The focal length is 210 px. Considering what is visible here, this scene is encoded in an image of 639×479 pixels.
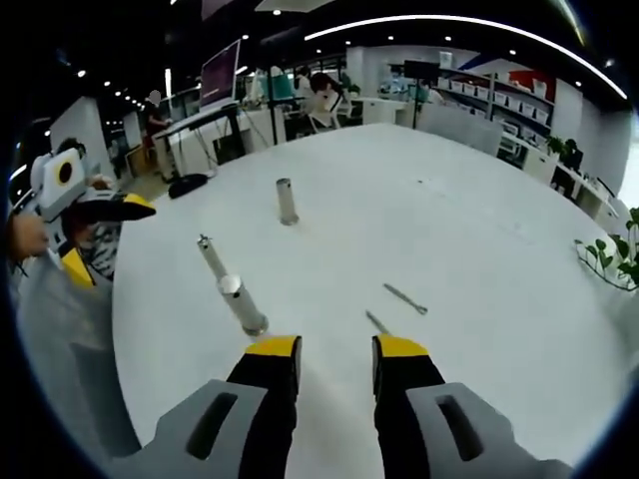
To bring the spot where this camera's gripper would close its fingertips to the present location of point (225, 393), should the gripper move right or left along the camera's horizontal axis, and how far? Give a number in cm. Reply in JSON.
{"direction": "left", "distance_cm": 4.0}

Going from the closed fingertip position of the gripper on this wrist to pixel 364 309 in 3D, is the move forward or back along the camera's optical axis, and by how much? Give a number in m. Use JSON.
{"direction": "forward", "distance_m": 0.066}

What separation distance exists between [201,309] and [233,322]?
0.150 ft

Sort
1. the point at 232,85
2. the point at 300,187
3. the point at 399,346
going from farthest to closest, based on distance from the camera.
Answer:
the point at 232,85 > the point at 300,187 > the point at 399,346

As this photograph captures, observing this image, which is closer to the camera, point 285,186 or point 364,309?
point 364,309

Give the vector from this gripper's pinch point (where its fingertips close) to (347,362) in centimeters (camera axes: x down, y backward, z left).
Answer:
(3.6, -2.8, -1.1)

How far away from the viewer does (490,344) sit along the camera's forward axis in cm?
14.4

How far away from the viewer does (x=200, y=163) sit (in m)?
1.68

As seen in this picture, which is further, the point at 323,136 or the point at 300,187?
the point at 323,136

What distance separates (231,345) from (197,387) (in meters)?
0.06

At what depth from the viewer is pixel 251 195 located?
1.227 ft

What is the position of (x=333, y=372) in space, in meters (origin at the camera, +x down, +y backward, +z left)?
(0.103, -0.147, -0.003)

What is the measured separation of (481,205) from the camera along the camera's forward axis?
0.33 meters

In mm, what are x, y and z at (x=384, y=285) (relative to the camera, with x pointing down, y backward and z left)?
(44, -210, -57)

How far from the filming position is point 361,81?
424.9cm

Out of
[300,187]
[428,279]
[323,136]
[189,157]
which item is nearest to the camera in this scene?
[428,279]

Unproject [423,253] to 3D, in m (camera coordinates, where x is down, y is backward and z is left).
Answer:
(0.013, -0.243, -0.116)

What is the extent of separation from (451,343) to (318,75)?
2.42 metres

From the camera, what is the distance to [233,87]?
19.41 inches

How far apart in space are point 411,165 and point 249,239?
411 millimetres

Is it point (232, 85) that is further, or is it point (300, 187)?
point (232, 85)

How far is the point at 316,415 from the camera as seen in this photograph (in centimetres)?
11.9

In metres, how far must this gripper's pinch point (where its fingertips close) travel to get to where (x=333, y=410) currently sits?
0.06

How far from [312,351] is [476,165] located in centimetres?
68.6

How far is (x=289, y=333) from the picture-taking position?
175 mm

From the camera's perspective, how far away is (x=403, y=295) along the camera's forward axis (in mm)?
197

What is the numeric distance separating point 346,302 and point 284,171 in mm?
359
